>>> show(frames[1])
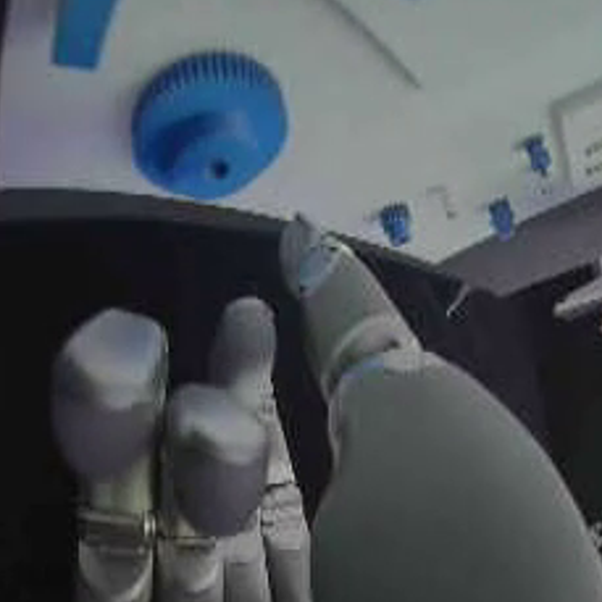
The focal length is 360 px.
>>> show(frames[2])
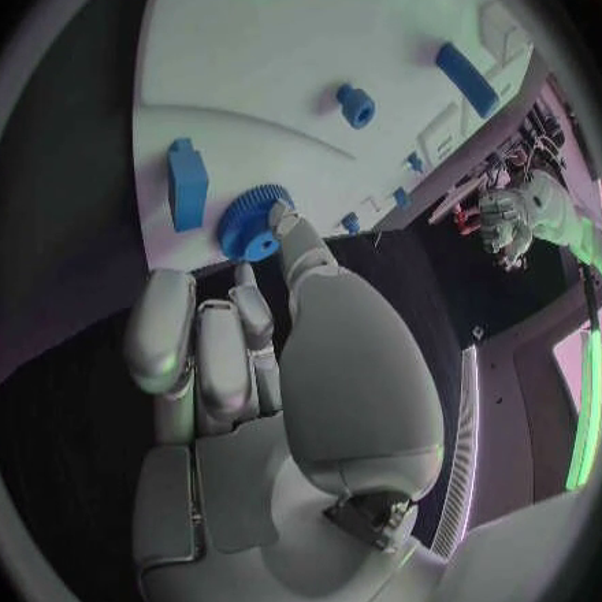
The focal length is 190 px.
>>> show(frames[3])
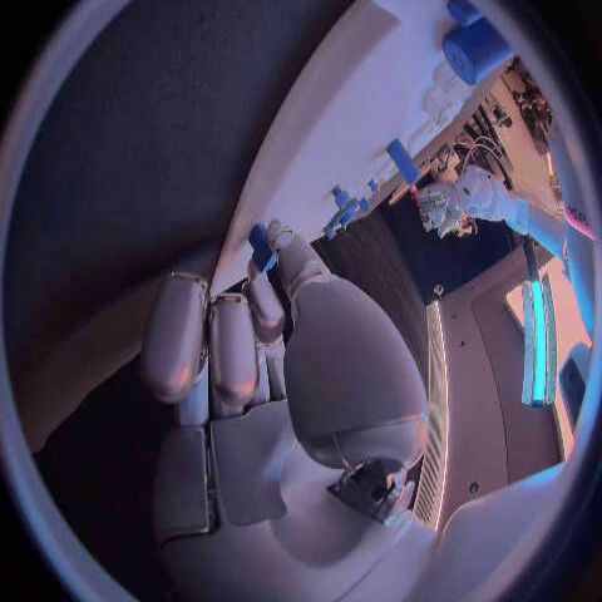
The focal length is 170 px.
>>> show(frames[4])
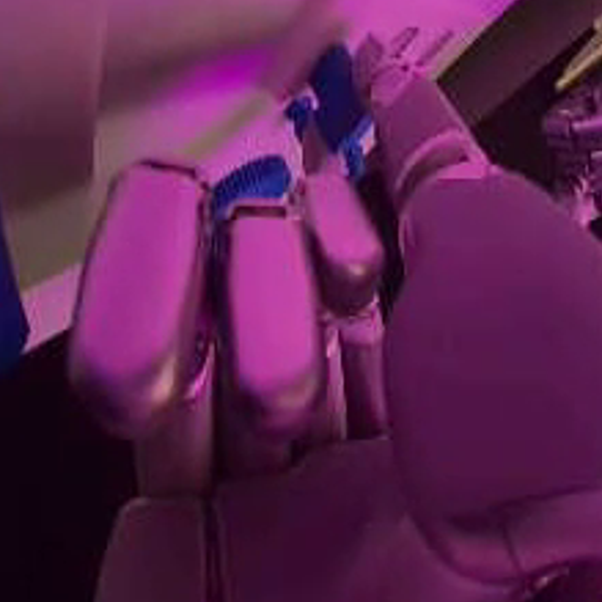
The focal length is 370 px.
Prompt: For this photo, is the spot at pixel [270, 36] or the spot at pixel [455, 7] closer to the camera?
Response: the spot at pixel [270, 36]

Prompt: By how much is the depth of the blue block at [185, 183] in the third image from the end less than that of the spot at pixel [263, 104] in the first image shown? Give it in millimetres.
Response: 79 millimetres

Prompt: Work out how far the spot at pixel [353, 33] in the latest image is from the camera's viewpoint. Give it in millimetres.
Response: 125 millimetres

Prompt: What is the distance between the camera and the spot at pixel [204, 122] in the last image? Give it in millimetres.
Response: 128 millimetres

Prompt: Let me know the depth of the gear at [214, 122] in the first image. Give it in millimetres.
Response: 121 millimetres

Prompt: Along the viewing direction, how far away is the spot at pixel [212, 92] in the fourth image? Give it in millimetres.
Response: 115 millimetres

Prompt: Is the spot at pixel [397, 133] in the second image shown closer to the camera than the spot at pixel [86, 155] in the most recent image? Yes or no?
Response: no

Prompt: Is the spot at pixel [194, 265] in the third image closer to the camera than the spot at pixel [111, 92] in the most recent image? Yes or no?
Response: no

